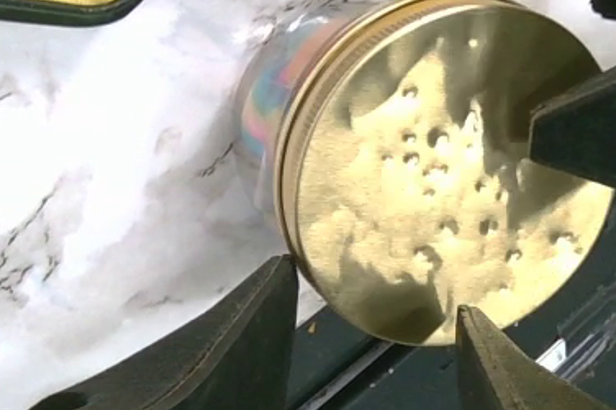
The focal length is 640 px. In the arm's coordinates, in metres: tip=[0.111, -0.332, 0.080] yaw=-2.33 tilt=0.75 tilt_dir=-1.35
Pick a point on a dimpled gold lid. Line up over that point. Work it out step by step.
Dimpled gold lid: at (418, 214)
Where the gripper would land: (371, 322)
Gap right in the picture ≈ 0.011 m
Gap up in the picture ≈ 0.026 m
Picture right, in the arm's axes = (cos(yaw), sin(yaw)) = (cos(-2.33), sin(-2.33)) = (-0.688, -0.725)
Picture up, in the arm's axes = (-sin(yaw), cos(yaw)) = (0.725, -0.688)
Move = gap right × picture right + gap up × picture up = 0.011 × (-0.688, -0.725) + 0.026 × (0.725, -0.688) = (0.011, -0.026) m
Goal = tip + move = (0.111, -0.332) + (0.011, -0.026) = (0.122, -0.358) m
Length of the move = √(0.011² + (-0.026)²) = 0.028 m
Lined up before the move (within 0.02 m)? 0.028 ≥ 0.02, so no
